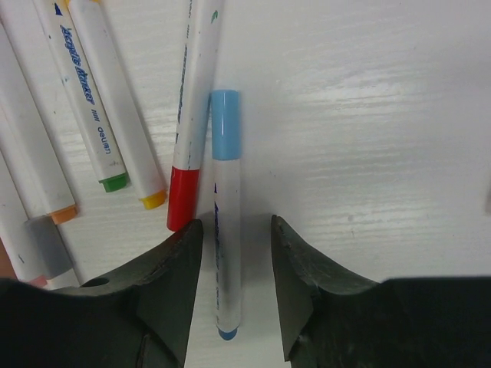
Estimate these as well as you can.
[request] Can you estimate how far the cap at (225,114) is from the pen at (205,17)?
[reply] 4.1 centimetres
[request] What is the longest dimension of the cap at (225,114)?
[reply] 3.0 centimetres
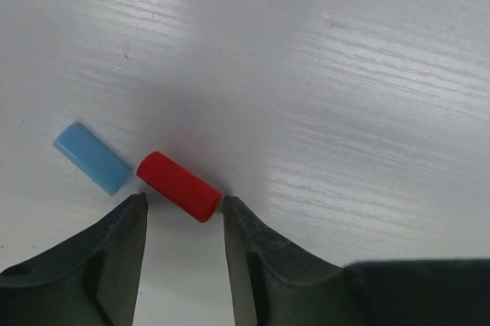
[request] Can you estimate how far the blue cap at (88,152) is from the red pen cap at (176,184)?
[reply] 3.6 centimetres
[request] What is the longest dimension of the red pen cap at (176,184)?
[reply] 3.4 centimetres
